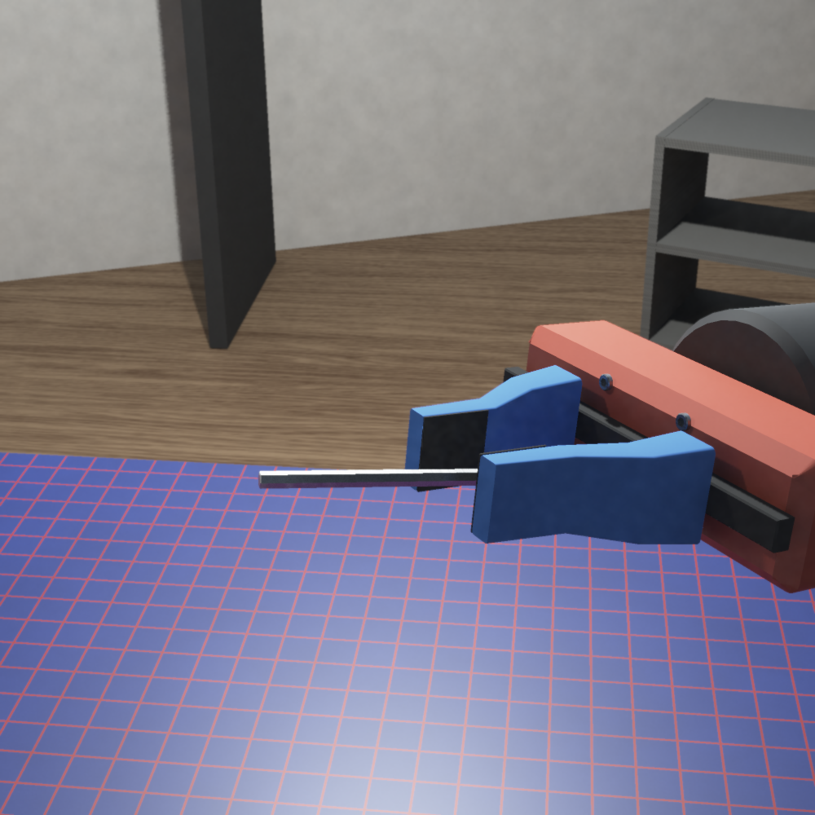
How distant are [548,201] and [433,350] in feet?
2.782

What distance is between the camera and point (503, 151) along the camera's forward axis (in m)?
3.316

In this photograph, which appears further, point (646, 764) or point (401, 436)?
point (401, 436)

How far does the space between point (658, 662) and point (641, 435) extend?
1.122 ft

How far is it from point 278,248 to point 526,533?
2.965 meters

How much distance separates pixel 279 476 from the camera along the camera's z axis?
33.4 cm

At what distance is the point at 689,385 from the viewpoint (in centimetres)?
37.8

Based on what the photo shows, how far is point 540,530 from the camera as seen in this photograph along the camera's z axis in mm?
341

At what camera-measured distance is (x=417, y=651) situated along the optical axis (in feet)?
2.293

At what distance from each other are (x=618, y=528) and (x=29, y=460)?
61.6 centimetres

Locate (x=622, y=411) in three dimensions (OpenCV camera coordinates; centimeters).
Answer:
(6.2, 0.1, 38.5)

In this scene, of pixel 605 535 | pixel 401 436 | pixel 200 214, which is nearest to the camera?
pixel 605 535

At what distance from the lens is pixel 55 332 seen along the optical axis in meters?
2.833

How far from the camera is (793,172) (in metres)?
3.591

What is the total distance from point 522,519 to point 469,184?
3.050 metres

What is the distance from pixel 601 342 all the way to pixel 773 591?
1.254ft

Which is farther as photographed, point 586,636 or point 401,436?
point 401,436

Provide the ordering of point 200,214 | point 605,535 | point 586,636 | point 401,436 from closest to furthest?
point 605,535 → point 586,636 → point 401,436 → point 200,214

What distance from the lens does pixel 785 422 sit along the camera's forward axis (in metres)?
0.355

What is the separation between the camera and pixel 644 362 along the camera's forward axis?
39.6 centimetres

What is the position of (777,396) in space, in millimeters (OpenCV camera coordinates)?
(105, -3, 380)

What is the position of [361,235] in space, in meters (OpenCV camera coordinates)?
(-0.114, -0.425, 3.303)

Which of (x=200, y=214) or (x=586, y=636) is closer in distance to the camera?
(x=586, y=636)
